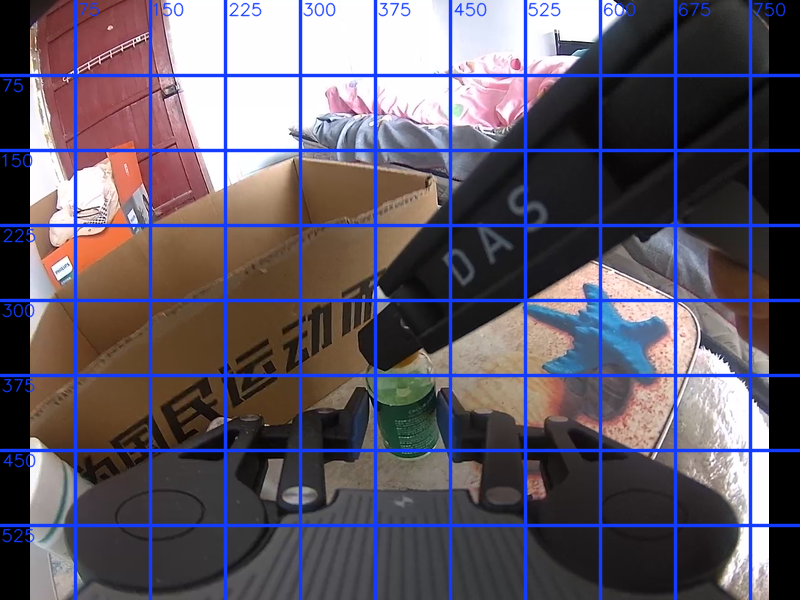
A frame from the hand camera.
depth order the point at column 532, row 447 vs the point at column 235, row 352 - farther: the point at column 235, row 352
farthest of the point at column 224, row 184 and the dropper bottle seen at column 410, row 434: the point at column 224, row 184
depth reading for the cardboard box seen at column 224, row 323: 15.2 centimetres
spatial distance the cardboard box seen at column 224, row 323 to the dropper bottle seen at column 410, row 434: 10.3 centimetres
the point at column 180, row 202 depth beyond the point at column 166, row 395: 145.0 centimetres
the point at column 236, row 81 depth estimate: 141.0 centimetres
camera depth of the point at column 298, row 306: 17.9 centimetres
